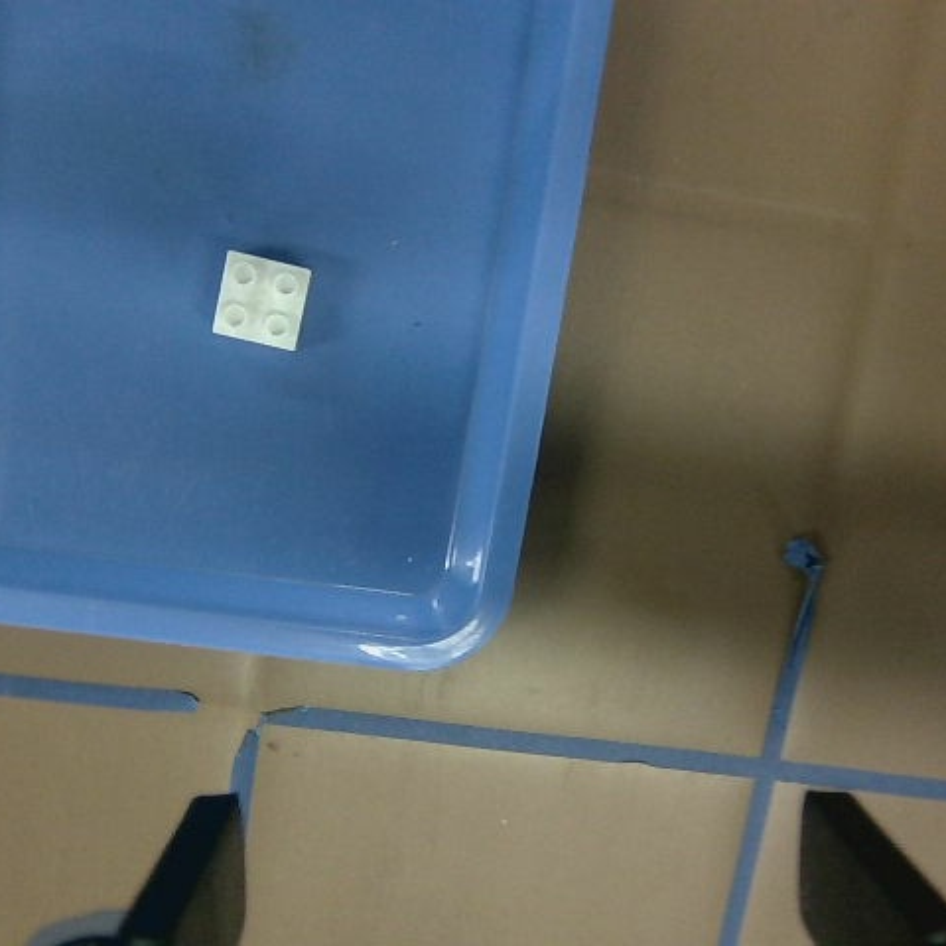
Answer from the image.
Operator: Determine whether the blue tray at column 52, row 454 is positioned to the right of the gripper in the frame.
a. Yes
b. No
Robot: b
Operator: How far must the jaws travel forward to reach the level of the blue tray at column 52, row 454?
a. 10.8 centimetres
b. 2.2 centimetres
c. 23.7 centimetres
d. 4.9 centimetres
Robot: c
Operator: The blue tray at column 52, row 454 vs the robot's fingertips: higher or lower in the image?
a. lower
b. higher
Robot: b
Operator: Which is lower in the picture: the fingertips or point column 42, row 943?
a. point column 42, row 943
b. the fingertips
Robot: a
